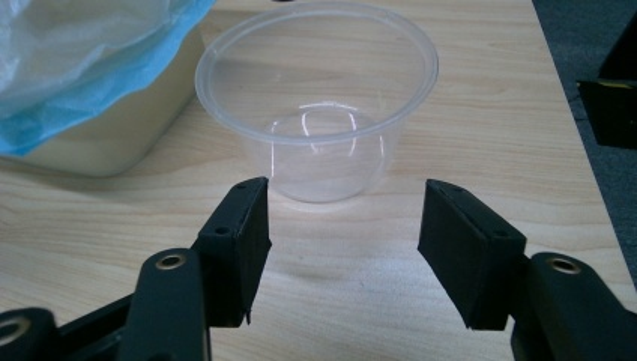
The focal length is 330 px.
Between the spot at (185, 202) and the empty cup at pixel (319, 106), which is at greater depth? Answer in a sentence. Given the spot at (185, 202) and the empty cup at pixel (319, 106), the farther one from the lens is the empty cup at pixel (319, 106).
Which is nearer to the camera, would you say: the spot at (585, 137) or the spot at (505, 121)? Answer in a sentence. In the depth comparison of the spot at (585, 137) and the spot at (505, 121), the closer one is the spot at (505, 121).
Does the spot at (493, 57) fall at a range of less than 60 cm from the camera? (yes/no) yes
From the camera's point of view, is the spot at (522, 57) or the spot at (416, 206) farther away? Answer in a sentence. Of the spot at (416, 206) and the spot at (522, 57), the one with the larger depth is the spot at (522, 57).
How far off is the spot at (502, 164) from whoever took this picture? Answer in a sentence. The range from the camera to the spot at (502, 164) is 19.8 cm.
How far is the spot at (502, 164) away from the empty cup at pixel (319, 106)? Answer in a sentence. The segment joining the spot at (502, 164) and the empty cup at pixel (319, 106) has a length of 12.8 cm.
